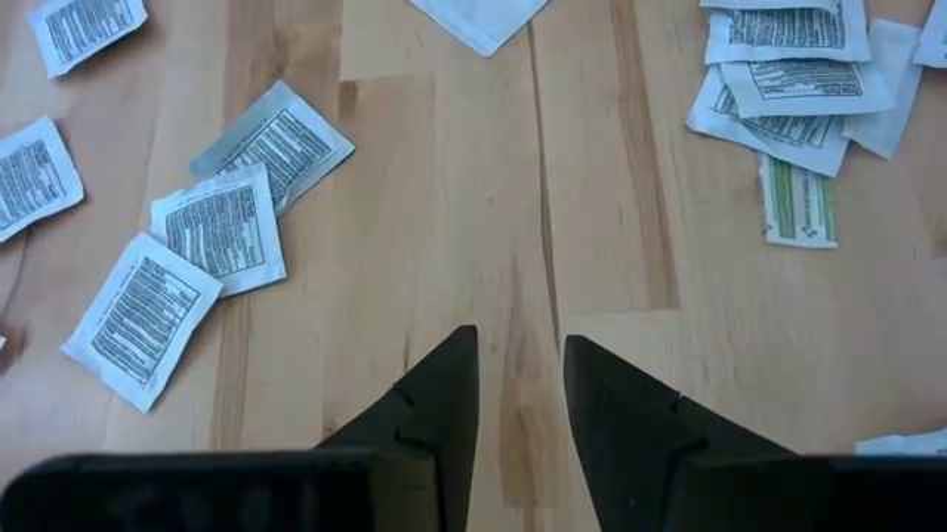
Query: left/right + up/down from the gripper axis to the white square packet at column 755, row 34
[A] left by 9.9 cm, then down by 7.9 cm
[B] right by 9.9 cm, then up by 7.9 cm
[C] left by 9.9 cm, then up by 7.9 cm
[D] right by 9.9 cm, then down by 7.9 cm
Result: [B] right by 9.9 cm, then up by 7.9 cm
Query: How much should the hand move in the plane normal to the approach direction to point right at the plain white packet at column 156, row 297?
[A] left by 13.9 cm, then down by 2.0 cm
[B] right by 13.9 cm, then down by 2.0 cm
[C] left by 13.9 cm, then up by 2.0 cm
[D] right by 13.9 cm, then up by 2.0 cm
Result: [A] left by 13.9 cm, then down by 2.0 cm
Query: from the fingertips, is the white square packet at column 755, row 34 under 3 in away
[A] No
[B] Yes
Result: [A] No
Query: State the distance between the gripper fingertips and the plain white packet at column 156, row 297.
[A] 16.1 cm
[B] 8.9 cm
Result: [A] 16.1 cm
